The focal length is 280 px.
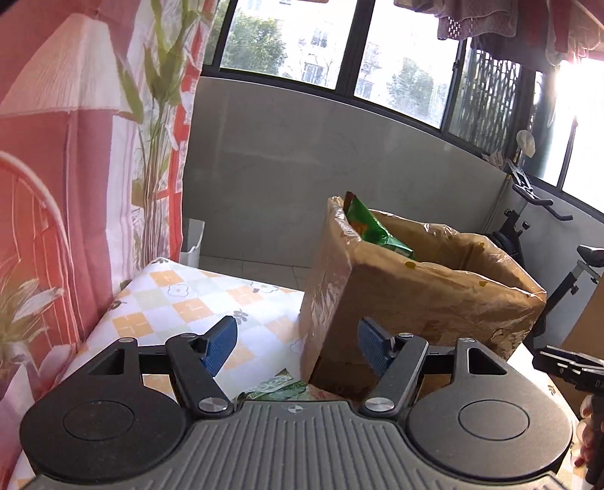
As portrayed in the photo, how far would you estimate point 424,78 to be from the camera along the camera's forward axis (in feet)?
4.55

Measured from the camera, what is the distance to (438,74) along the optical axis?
1.37 metres

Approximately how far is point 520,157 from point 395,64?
1209 mm

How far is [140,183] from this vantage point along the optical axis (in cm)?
47.8

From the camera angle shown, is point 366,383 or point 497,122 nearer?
point 366,383

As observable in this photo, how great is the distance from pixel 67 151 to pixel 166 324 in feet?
0.94

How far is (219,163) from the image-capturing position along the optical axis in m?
1.35

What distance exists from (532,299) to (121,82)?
63.0 centimetres

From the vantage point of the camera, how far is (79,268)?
0.32m

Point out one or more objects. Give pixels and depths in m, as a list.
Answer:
- brown cardboard box (415, 297): 0.247 m
- exercise bike (513, 231): 1.345 m
- green snack bag (372, 228): 0.333 m
- red curtain (76, 169): 0.264 m
- checked flower-print cloth (181, 297): 0.462 m

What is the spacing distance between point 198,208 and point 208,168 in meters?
0.23

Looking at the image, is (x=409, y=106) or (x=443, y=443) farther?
(x=409, y=106)

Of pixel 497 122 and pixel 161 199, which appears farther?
pixel 497 122

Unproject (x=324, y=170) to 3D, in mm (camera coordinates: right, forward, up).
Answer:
(152, 1457, 449)

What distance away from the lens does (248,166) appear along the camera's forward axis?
4.543ft

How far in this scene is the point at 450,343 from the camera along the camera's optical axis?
10.85 inches

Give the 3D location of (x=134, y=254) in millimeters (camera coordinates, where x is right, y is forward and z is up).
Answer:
(-332, 514, 2)

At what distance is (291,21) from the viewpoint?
1.15m
